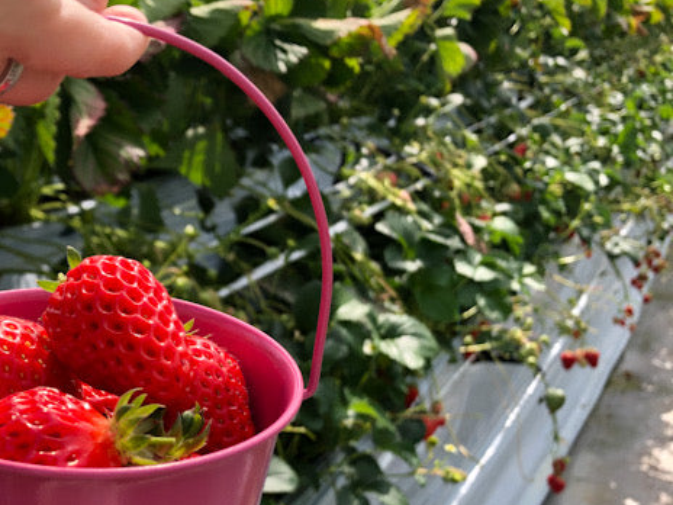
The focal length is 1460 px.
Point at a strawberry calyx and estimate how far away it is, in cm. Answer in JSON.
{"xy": [153, 431], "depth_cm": 36.2}
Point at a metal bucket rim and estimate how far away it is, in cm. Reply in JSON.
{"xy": [93, 472], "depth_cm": 32.1}
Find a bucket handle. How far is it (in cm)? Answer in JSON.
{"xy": [153, 34], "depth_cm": 35.4}
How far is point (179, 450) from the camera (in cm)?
34.4
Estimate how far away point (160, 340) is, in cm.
37.8
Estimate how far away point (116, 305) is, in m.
0.378
